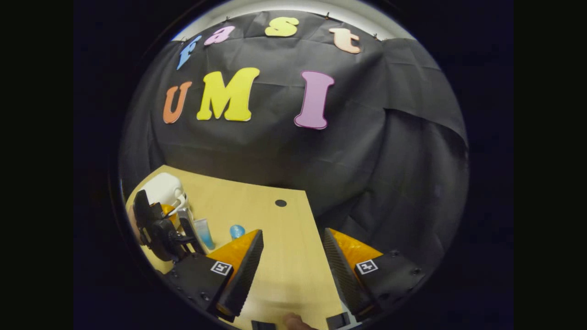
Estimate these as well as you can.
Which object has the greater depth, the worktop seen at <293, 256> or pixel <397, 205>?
pixel <397, 205>

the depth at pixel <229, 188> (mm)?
around 762 mm

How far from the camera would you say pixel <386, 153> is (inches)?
around 27.6 in

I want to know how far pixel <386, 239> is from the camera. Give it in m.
around 0.640 m

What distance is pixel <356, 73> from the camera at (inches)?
around 22.2 in

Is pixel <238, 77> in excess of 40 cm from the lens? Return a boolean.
true

